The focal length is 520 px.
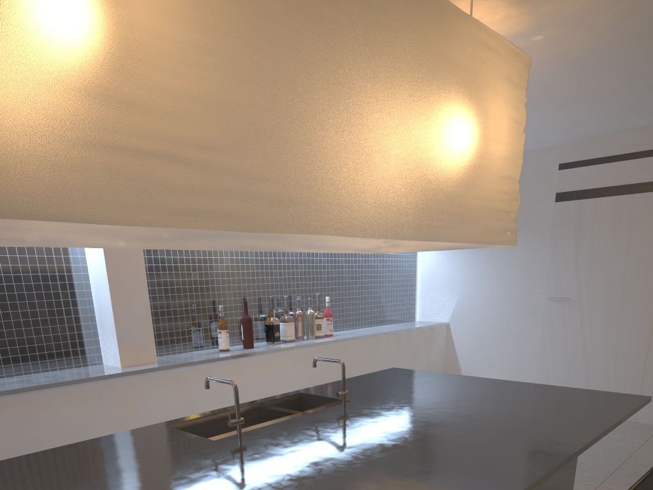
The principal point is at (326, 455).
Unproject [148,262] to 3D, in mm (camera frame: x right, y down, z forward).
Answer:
(-623, -678, 1839)

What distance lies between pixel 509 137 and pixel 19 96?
1.11 metres

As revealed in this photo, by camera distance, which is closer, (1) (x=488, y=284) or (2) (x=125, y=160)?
(2) (x=125, y=160)

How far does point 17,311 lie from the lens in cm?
157

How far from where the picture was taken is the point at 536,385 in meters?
1.52

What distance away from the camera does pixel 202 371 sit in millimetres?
1847

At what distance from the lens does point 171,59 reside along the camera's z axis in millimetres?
621

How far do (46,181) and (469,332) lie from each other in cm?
264

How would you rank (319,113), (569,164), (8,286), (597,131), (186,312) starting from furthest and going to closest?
(569,164)
(597,131)
(186,312)
(8,286)
(319,113)

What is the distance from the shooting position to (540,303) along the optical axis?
8.62ft

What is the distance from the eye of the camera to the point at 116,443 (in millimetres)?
1086

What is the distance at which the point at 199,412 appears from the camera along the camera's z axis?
187cm

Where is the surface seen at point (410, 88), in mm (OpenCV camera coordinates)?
(151, -662, 944)

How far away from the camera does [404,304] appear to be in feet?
9.87

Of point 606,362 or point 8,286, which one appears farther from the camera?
point 606,362

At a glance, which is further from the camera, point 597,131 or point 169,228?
point 597,131

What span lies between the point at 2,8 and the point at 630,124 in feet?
7.76

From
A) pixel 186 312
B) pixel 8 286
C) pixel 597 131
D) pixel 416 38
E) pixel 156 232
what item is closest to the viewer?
pixel 416 38

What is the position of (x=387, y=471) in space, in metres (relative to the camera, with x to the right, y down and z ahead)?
(0.10, 0.03, 0.89)

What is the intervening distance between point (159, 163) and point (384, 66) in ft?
1.63

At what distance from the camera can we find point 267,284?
7.37ft

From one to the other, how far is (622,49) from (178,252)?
4.77 ft

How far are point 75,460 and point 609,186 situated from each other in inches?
97.1
